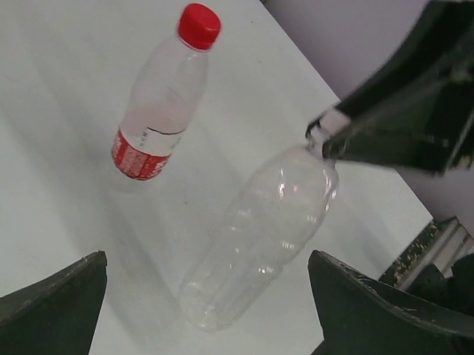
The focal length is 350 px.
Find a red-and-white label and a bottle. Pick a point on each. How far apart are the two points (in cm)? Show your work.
Red-and-white label: at (135, 161), depth: about 36.5 cm
Bottle: at (167, 90), depth: about 29.4 cm
Offset across the image: about 6.5 cm
Depth offset = 36.5 - 29.4 = 7.1 cm
Straight-line distance = sqrt(offset across the image^2 + depth offset^2) = sqrt(6.5^2 + 7.1^2) = 9.6 cm
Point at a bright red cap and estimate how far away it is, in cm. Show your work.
Position in the image: (199, 26)
Edge pixels: (181, 16), (216, 37)
Size in the image = sqrt((216 - 181)^2 + (37 - 16)^2) = 41 px
Physical size: about 3.0 cm
Distance from the camera = focal length * physical size / size in the image = 350 * 3.0 / 41 = 25.6 cm
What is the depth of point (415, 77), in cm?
23.8
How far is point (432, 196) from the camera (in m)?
0.78
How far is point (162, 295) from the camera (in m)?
0.39
